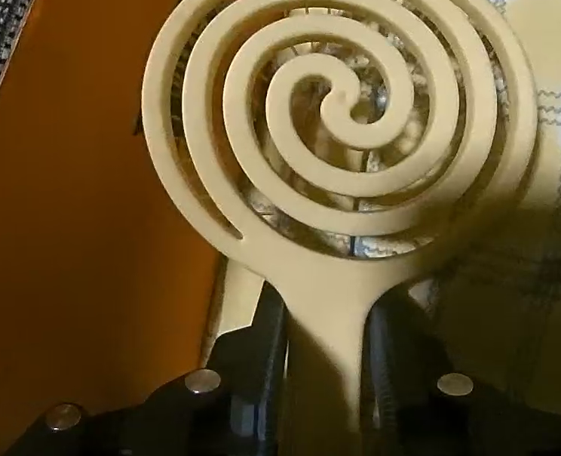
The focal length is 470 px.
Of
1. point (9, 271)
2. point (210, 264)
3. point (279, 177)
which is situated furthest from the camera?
point (210, 264)

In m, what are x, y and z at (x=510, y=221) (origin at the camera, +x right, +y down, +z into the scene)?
(0.058, -0.001, 0.109)

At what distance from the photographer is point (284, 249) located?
4.17 inches

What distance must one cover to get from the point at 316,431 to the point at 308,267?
0.038m

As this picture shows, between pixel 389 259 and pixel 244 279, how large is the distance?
0.054 metres

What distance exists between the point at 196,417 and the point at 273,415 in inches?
0.51

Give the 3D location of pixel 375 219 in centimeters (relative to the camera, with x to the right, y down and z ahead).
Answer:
(2.1, -0.2, 10.4)

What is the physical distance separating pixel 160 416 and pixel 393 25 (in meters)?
0.094

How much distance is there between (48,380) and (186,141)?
0.065 metres

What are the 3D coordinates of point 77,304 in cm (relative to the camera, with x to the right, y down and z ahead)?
(-4.8, 1.9, 10.1)

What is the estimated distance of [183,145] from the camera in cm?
10.4

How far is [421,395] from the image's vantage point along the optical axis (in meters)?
0.076

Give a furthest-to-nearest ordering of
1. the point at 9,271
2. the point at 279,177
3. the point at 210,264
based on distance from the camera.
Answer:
1. the point at 210,264
2. the point at 279,177
3. the point at 9,271

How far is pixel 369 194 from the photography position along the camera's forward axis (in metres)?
0.102

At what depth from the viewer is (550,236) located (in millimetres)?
102

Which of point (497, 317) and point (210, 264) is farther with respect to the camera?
point (210, 264)

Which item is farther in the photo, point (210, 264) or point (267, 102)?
point (210, 264)

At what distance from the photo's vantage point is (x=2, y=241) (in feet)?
0.267

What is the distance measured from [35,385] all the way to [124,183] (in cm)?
5.4

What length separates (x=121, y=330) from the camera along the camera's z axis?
11.5 centimetres

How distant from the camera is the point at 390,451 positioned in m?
0.065

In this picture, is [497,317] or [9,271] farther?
[497,317]

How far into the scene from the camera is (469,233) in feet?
0.332
